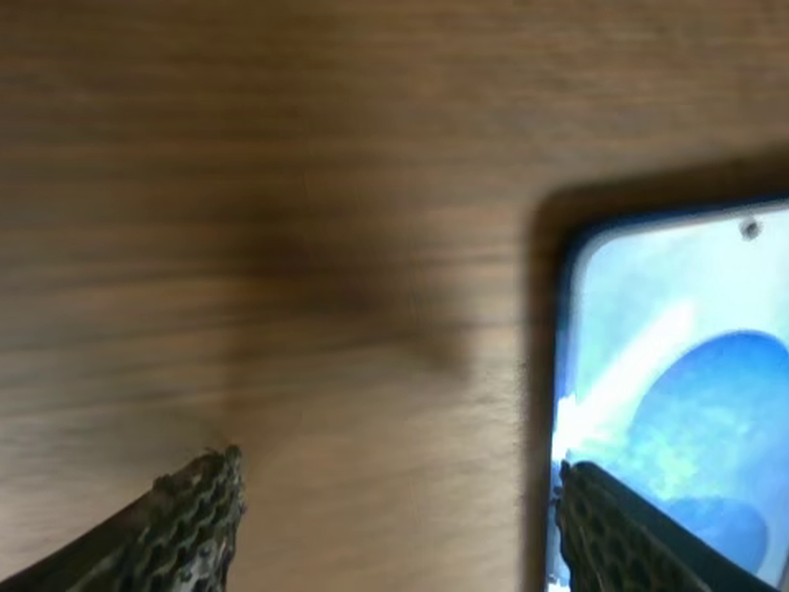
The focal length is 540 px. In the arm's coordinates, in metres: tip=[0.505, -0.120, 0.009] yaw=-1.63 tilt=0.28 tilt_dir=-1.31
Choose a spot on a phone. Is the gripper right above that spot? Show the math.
Phone: at (715, 303)
Going straight down, the gripper lands at: (385, 439)
Gap right in the image ≈ 0.062 m
Gap up in the image ≈ 0.029 m
Image right, in the arm's axes = (cos(yaw), sin(yaw)) = (cos(-1.63), sin(-1.63)) = (-0.059, -0.998)
Image up, in the arm's axes = (-sin(yaw), cos(yaw)) = (0.998, -0.059)
Move = gap right × image right + gap up × image up = 0.062 × (-0.059, -0.998) + 0.029 × (0.998, -0.059) = (0.025, -0.064) m
Target = tip + move = (0.505, -0.120) + (0.025, -0.064) = (0.530, -0.184) m
Distance to move = √(0.025² + (-0.064)²) = 0.069 m
Lined up (within 0.02 m)? 0.069 ≥ 0.02, so no
